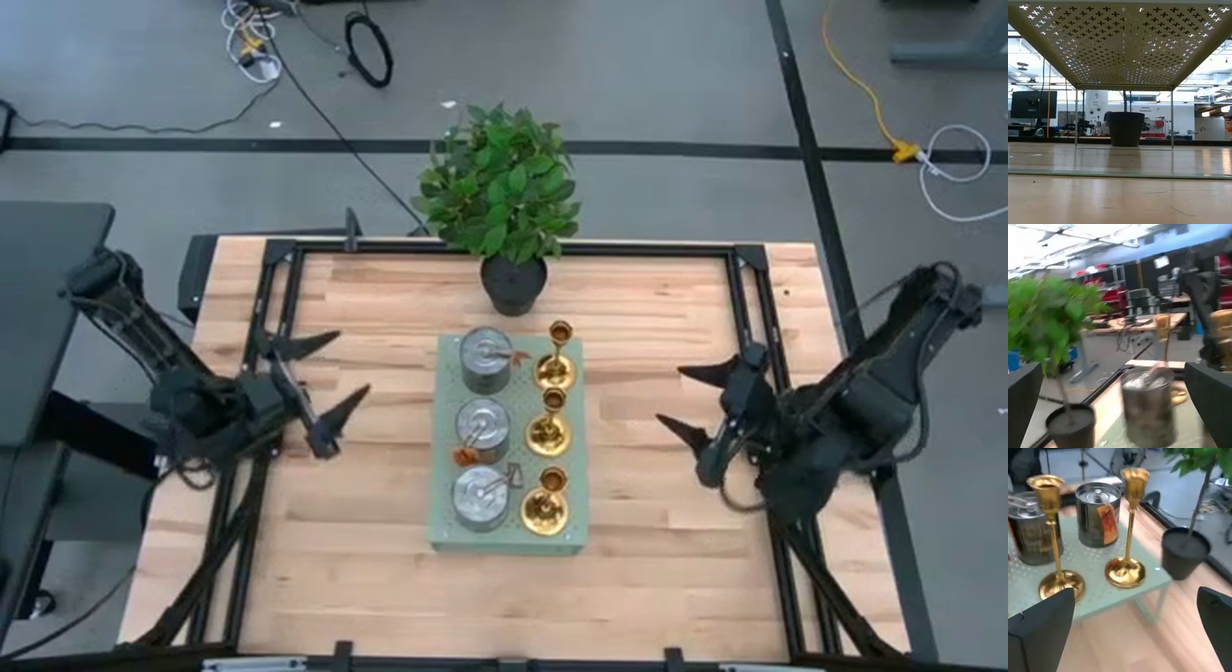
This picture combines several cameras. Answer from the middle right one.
[request] Find the left/right offset of the silver holder near (1148, 407) relative to the tips of the gripper. [centimetres]
[reply] 5.8 right
[request] Report the distance the silver holder near (1148, 407) lies ahead of the fingertips along the gripper's heading. [centimetres] Number only.
[reply] 12.0
[request] How far is the silver holder near (1148, 407) displaced vertically from the end effector's aim, in the end effector frame, in centimetres?
[reply] 12.0 down
